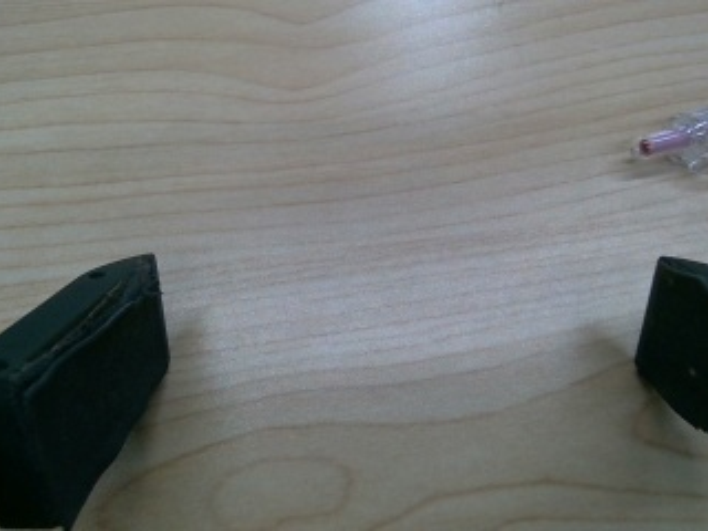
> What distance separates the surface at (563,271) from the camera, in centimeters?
10.3 centimeters
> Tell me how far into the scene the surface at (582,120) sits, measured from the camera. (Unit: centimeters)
12.0 centimeters
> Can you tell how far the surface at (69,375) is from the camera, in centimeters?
6.1 centimeters
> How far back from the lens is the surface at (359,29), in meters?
0.134 meters
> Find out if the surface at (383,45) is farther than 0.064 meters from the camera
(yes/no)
Yes
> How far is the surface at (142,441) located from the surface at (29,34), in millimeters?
120 millimeters
